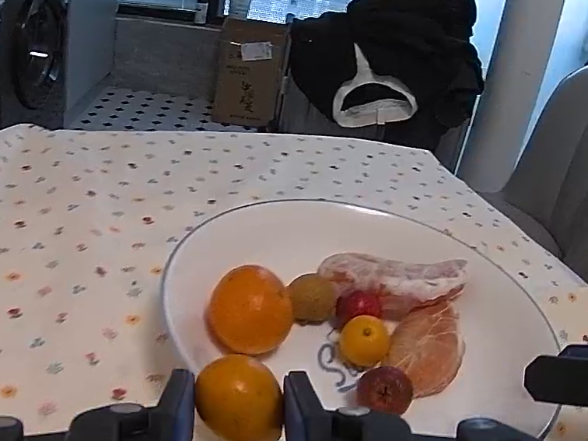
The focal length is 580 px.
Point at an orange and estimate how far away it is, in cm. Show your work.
Pixel: (250, 305)
Edges: (219, 280), (281, 342)
Span in the image = √((281 - 219)² + (342 - 280)²) = 88 px
Real span ≈ 4.2 cm
Distance = focal length × real span / span in the image = 580 × 4.2 / 88 = 27.7 cm
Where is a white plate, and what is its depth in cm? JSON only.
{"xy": [288, 238], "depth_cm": 34.3}
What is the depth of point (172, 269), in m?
0.279
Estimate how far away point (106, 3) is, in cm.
238.2
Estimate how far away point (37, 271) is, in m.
0.320
